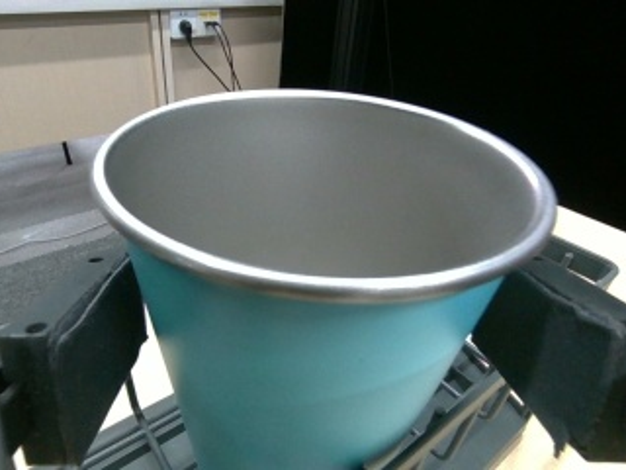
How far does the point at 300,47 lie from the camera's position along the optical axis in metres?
1.353

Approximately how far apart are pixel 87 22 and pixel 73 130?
31.8 cm

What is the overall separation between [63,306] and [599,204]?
95.1 cm

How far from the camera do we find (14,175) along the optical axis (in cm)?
169.8

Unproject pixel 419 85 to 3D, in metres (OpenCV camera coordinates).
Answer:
(0.259, -0.367, 1.066)

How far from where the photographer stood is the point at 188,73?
144.2 cm

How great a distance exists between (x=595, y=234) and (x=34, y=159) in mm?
2126

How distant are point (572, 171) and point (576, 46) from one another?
22.2cm

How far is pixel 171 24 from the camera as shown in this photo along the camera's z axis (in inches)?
50.95

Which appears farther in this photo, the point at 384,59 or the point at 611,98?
the point at 384,59

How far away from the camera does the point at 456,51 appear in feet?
3.155

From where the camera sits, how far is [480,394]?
0.335 ft

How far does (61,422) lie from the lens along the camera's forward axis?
0.063 metres

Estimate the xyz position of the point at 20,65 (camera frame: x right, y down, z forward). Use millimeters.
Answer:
(-801, -465, 1090)

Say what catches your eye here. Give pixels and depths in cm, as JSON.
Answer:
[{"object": "rack", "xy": [450, 416], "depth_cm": 10.8}]

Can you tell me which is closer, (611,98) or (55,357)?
(55,357)

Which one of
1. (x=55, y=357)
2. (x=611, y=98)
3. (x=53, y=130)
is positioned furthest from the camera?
(x=53, y=130)

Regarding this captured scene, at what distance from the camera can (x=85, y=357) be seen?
0.225ft
